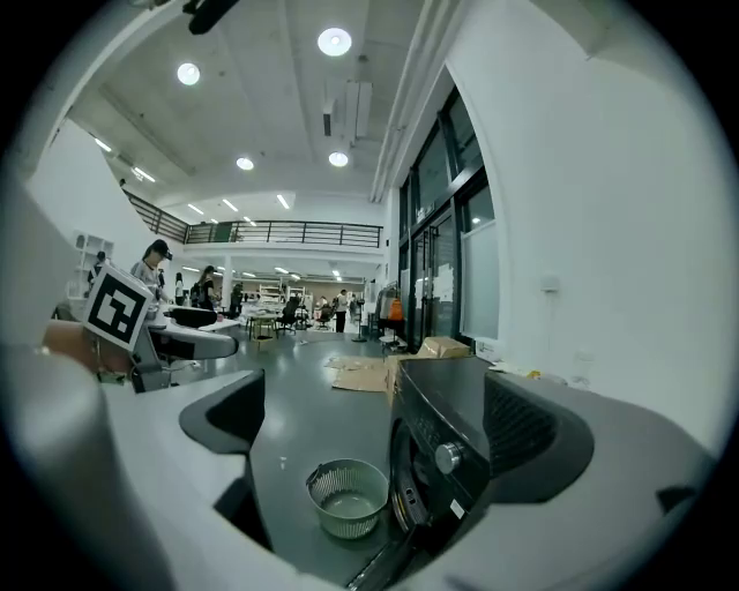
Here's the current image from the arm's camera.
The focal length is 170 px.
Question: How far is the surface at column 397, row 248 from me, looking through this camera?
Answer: ~4.56 m

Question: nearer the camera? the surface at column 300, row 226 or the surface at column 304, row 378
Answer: the surface at column 304, row 378

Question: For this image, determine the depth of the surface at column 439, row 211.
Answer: ~2.44 m

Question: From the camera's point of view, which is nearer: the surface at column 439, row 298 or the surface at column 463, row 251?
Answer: the surface at column 463, row 251

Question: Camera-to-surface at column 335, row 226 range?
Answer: ~5.38 m

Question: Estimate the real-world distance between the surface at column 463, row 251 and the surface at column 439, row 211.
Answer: ~0.87 m

